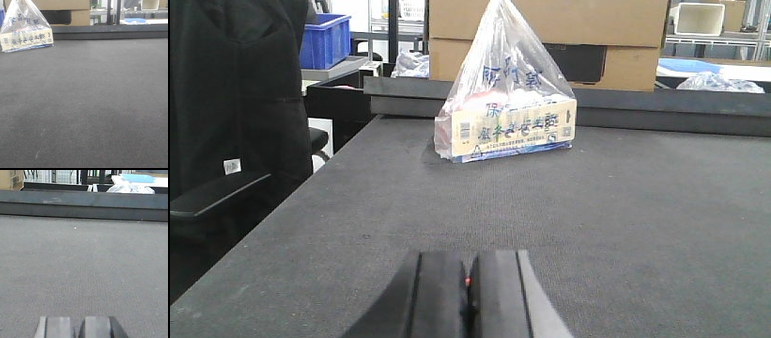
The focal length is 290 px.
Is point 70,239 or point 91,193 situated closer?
point 70,239

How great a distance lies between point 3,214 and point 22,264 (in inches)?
15.65

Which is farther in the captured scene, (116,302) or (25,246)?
(25,246)

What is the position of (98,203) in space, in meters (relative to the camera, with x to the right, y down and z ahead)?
(0.044, -0.152, 0.891)

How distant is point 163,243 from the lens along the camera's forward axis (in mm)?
713

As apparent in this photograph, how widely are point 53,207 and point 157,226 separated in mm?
317

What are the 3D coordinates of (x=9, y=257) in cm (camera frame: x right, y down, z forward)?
(-15.3, 0.6, 60.3)

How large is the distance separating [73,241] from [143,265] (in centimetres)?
19.8

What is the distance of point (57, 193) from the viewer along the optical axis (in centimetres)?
92.5

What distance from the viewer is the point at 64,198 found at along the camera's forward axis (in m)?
0.890

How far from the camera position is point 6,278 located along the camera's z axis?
1.674 feet

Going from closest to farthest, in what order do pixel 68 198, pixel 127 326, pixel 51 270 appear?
1. pixel 127 326
2. pixel 51 270
3. pixel 68 198

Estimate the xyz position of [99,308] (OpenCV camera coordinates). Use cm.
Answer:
(2.3, 8.1, 43.4)

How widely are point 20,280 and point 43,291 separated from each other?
6.0 cm

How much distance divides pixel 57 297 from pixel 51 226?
1.291 feet

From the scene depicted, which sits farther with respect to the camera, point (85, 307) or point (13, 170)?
point (13, 170)

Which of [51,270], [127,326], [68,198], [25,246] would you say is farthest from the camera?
[68,198]

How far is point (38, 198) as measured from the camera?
0.893m

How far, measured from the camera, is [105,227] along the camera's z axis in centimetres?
82.6

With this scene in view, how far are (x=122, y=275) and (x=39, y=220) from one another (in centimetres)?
41.7

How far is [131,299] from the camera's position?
0.461 meters

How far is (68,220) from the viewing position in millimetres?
880

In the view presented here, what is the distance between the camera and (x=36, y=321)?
397 millimetres
